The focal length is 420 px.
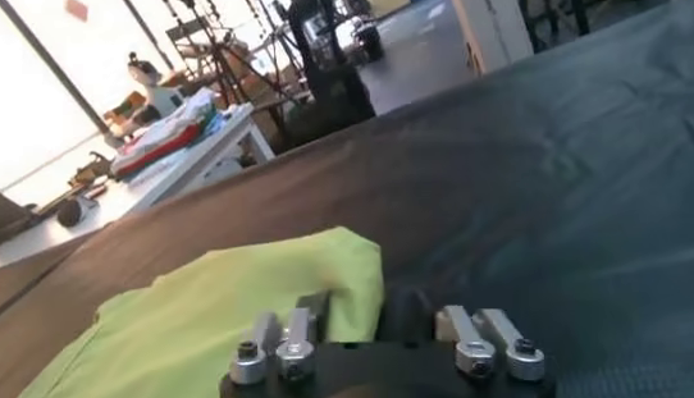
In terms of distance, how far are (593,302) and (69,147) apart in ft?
14.094

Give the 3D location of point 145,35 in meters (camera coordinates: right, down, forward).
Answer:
(-2.243, -1.821, 4.706)

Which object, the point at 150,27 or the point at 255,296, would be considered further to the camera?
the point at 150,27

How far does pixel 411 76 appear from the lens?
3657mm

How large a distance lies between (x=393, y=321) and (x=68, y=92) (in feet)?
14.595

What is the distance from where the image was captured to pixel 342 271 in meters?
0.251

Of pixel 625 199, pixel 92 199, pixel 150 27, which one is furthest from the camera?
pixel 150 27

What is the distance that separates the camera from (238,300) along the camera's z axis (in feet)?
0.919

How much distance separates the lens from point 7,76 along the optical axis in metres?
3.396

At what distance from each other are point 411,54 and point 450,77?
1.309 m

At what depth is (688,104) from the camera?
0.253m

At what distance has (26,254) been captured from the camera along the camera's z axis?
978mm

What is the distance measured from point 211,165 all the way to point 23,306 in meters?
0.517

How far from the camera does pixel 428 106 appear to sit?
0.456m

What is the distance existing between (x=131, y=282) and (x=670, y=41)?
55.6 cm

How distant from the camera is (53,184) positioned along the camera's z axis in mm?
3416

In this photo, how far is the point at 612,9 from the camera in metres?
2.543

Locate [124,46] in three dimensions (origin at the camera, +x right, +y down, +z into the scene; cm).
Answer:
(-232.8, -159.5, 443.4)

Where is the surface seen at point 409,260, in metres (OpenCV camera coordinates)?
(0.039, 0.038, 0.263)

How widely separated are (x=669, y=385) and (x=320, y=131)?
5.914 feet

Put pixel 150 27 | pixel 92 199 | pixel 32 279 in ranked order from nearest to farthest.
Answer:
pixel 32 279
pixel 92 199
pixel 150 27

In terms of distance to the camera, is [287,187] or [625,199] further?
[287,187]

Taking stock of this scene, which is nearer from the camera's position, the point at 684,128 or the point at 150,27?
the point at 684,128
